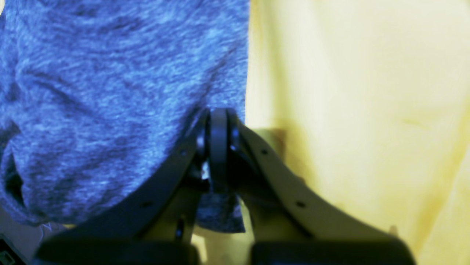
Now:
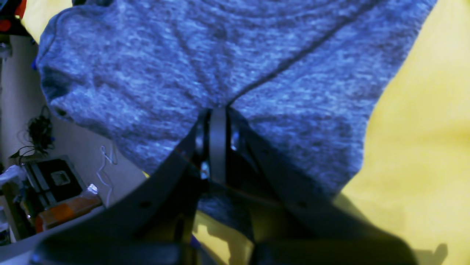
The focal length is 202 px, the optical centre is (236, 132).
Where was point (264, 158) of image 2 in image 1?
on the gripper
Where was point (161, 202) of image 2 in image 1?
on the gripper
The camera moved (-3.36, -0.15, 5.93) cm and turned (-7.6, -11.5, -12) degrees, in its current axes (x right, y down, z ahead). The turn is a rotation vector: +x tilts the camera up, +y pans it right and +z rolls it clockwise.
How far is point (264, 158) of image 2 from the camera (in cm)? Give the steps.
Same point in image 1: it moves with the camera, so can't triangulate
Depth by eye ≈ 8.0 cm
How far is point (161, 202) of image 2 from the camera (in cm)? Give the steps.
Same point in image 1: it moves with the camera, so can't triangulate
Depth by eye ≈ 6.0 cm
